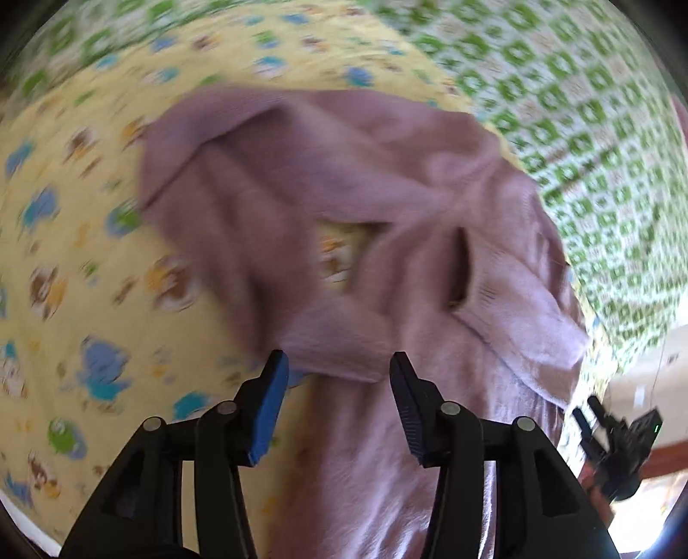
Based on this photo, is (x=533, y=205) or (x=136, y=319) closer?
(x=136, y=319)

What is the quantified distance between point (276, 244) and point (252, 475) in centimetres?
13.8

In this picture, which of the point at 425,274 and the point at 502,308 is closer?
the point at 425,274

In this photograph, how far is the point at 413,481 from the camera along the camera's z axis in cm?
16.2

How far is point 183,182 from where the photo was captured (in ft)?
0.398

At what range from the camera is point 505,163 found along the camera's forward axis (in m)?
0.263

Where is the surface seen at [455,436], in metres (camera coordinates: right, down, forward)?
(0.032, 0.041, 0.060)

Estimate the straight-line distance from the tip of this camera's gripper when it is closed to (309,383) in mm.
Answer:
41

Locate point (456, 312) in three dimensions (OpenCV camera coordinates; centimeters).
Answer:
(10.4, 2.0, 21.8)

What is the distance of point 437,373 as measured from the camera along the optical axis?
19.9 centimetres

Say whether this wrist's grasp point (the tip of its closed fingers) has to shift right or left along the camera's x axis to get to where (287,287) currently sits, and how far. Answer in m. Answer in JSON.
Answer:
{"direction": "left", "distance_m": 0.024}

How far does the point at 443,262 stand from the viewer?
0.212 metres

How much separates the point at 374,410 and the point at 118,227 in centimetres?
20.2

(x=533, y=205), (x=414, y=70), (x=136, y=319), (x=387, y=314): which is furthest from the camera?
(x=533, y=205)

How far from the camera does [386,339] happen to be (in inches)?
5.87

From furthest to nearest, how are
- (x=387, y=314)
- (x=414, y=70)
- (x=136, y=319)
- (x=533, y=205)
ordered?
(x=533, y=205), (x=414, y=70), (x=387, y=314), (x=136, y=319)

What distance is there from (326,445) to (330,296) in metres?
0.087

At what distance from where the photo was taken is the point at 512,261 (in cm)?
26.3

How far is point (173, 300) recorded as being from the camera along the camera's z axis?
0.131 m

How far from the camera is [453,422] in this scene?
0.066m

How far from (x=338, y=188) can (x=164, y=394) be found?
0.518 ft

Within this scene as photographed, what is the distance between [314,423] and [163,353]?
98 mm

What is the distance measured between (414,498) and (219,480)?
0.612 feet

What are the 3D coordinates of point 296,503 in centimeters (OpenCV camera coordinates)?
(-2.7, 13.7, 12.7)

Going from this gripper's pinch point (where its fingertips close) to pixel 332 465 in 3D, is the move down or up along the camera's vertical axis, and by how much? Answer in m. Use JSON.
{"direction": "down", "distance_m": 0.070}

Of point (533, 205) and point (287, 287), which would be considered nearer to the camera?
point (287, 287)

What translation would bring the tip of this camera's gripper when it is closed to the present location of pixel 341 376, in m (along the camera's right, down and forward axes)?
(0.002, 0.015, 0.016)
